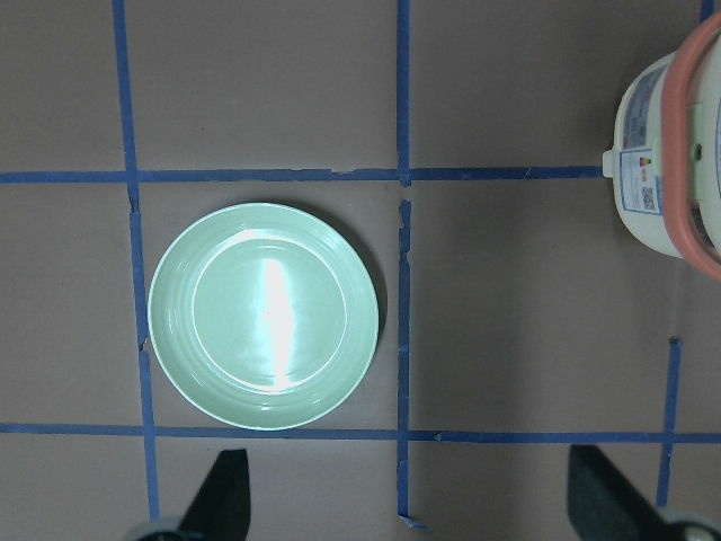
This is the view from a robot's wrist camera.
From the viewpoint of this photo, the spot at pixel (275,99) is 449 millimetres away.
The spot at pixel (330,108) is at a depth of 449 millimetres.
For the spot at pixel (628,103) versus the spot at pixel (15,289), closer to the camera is the spot at pixel (628,103).
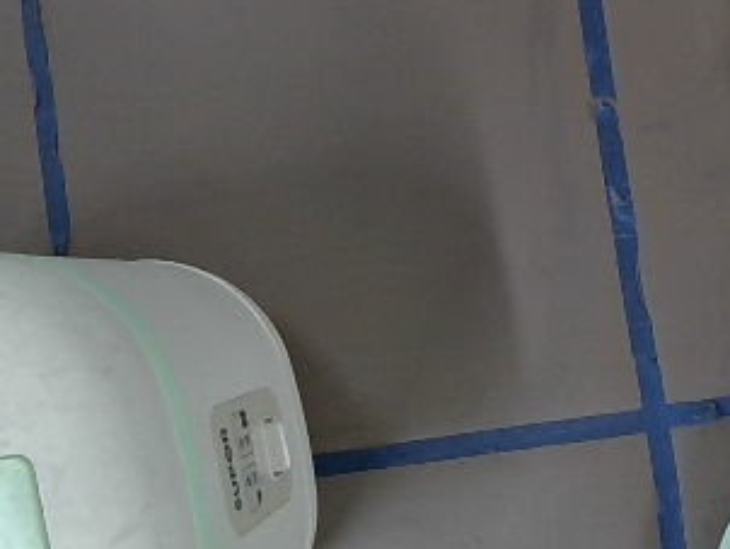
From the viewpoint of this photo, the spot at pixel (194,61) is 505 millimetres away.
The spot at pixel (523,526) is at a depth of 474 millimetres.
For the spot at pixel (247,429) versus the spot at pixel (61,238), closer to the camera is the spot at pixel (247,429).
